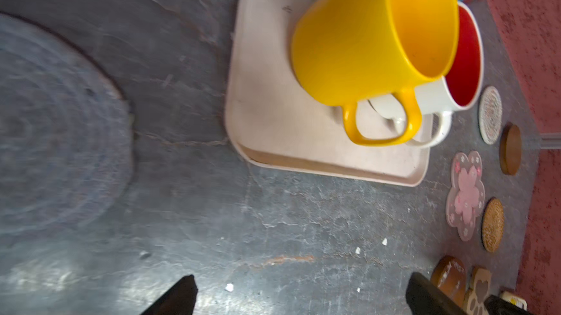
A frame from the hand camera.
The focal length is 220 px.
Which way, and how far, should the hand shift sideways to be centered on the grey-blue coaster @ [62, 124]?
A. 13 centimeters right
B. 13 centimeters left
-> B. 13 centimeters left
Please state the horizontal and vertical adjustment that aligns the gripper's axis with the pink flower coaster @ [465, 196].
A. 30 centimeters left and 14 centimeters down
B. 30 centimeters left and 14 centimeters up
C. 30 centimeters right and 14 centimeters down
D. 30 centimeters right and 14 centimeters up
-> C. 30 centimeters right and 14 centimeters down
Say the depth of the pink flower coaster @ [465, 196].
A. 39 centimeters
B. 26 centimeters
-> A. 39 centimeters
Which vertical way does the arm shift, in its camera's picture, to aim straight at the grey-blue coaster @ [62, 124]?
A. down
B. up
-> B. up
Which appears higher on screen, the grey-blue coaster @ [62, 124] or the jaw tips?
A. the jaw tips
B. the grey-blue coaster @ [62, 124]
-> B. the grey-blue coaster @ [62, 124]
